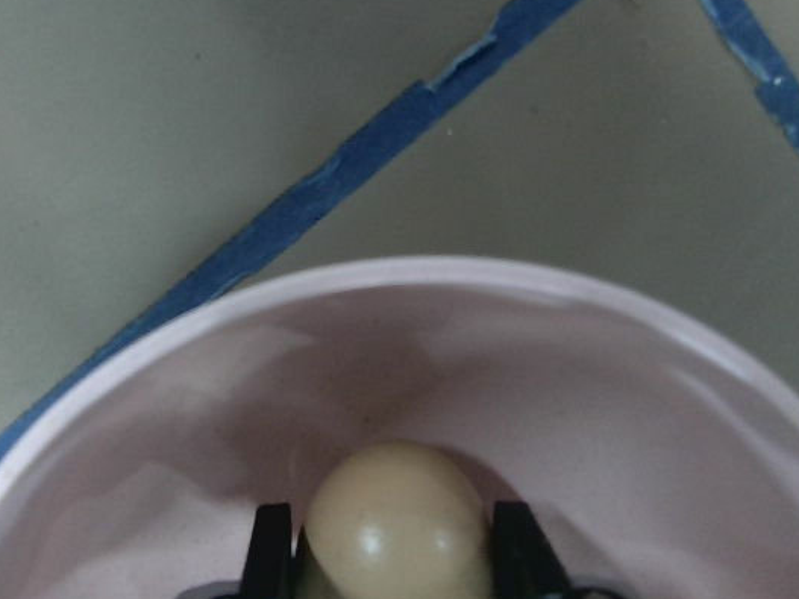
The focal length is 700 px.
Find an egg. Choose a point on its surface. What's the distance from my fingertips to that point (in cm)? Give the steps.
Where the fingertips would meet: pixel (390, 546), depth ≈ 16.0 cm
Egg: pixel (394, 580), depth ≈ 13.4 cm
Forward = object depth − fingertip depth = 13.4 − 16.0 = -2.6 cm
Right of the fingertips ≈ -0.1 cm
Down from the fingertips ≈ -0.3 cm
Distance = √(forward² + right² + down²) = √((-2.6)² + (-0.1)² + (-0.3)²) = 2.6 cm
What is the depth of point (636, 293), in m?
0.164
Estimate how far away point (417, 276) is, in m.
0.149
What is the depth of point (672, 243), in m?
0.164
